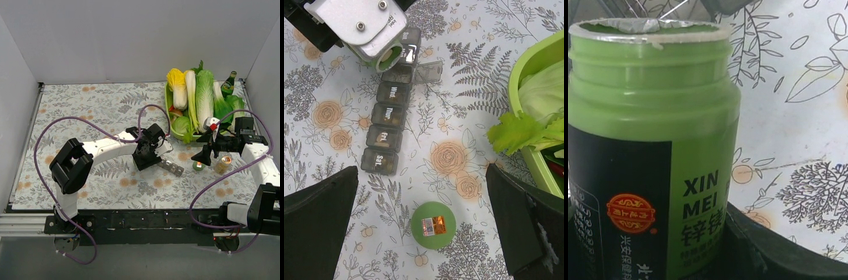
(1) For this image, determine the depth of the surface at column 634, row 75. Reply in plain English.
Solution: 7.0 centimetres, roughly.
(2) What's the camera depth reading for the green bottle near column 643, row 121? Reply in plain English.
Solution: Somewhere near 7.1 centimetres.
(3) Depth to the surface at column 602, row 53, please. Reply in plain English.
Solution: Its depth is about 6.8 centimetres.
